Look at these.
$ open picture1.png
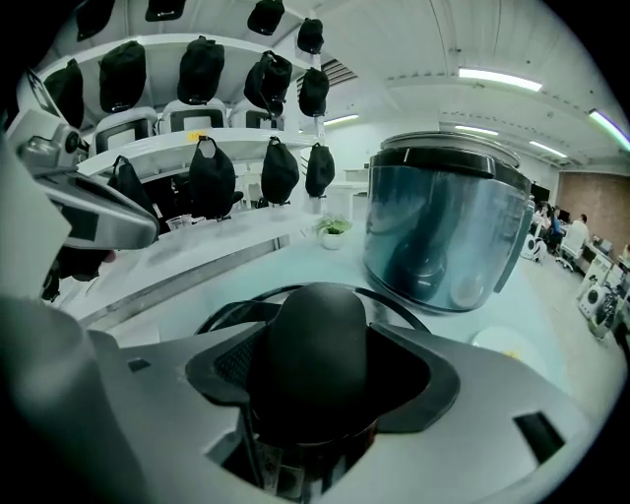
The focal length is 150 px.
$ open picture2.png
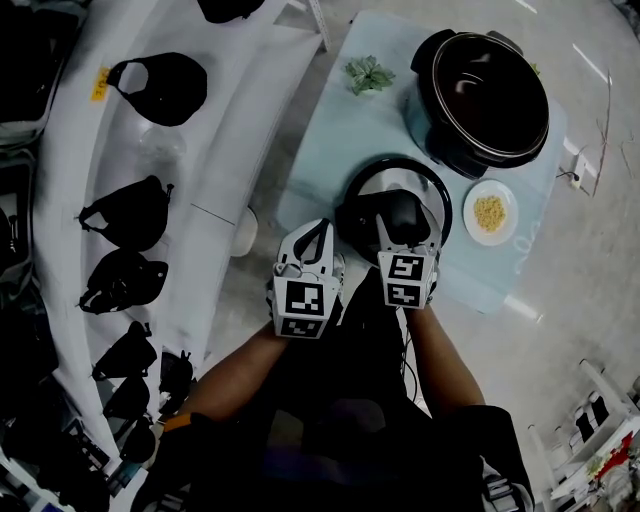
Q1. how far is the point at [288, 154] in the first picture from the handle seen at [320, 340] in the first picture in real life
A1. ~23.3 inches

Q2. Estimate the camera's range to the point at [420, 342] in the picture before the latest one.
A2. ~2.4 inches

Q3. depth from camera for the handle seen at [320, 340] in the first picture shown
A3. ~3.3 inches

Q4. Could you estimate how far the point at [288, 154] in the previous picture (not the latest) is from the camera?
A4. ~19.3 inches

